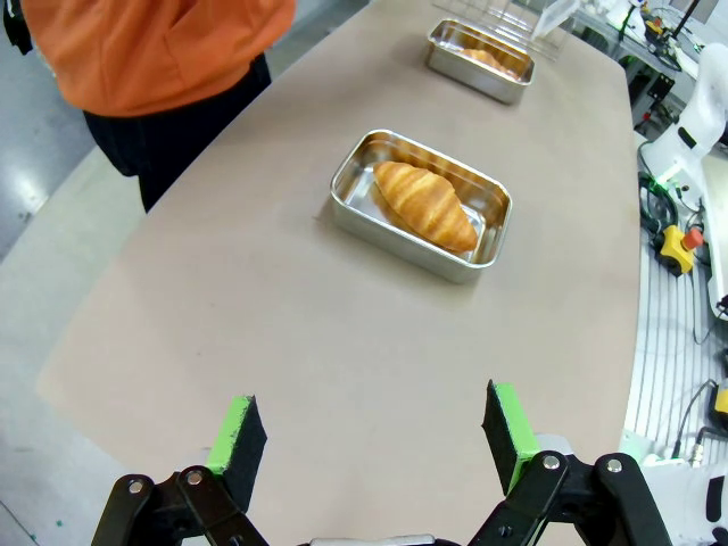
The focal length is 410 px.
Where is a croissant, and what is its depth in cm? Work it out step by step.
Position in the image: (421, 196)
Opposite edges: (386, 161), (473, 248)
Apparent size = √((473 − 386)² + (248 − 161)²) = 123 px
Real size ≈ 14.2 cm
Distance from the camera = focal length × real size ÷ apparent size = 410 × 14.2 ÷ 123 = 47.3 cm
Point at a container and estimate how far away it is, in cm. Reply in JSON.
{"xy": [491, 207], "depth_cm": 47.2}
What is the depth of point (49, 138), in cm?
136.3
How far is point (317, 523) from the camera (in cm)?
31.6
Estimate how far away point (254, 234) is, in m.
0.422
